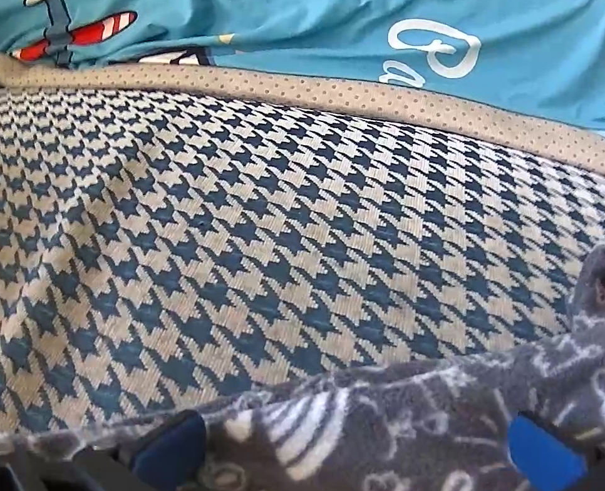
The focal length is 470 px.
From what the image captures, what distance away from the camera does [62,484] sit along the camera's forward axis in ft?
0.248

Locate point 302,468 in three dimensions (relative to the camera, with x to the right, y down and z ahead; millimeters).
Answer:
(-1, 64, 124)

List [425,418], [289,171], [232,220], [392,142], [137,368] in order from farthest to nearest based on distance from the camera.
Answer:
[392,142], [289,171], [232,220], [137,368], [425,418]

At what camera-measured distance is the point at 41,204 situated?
0.842 ft

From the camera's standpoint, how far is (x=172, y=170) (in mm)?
283

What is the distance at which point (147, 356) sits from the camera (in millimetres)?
183

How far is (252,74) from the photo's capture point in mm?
367

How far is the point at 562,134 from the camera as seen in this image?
0.335 m

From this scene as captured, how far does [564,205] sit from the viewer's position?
280mm

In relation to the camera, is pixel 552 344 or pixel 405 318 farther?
pixel 405 318

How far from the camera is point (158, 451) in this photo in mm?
101

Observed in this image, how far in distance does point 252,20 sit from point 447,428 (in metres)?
0.360

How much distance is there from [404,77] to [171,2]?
21.9 cm

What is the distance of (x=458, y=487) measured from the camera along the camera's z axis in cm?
12.0

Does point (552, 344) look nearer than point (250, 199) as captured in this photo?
Yes

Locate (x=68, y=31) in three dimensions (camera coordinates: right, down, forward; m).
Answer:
(-0.244, -0.226, 0.401)

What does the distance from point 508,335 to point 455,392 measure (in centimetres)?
8.2

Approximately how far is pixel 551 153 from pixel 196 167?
10.58 inches

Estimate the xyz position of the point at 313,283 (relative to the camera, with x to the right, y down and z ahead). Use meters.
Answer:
(0.005, 0.018, 0.220)

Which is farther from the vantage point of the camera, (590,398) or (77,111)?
(77,111)

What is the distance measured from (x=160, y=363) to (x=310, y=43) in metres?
0.292

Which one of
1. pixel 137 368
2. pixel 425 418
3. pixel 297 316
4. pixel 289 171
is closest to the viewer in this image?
pixel 425 418
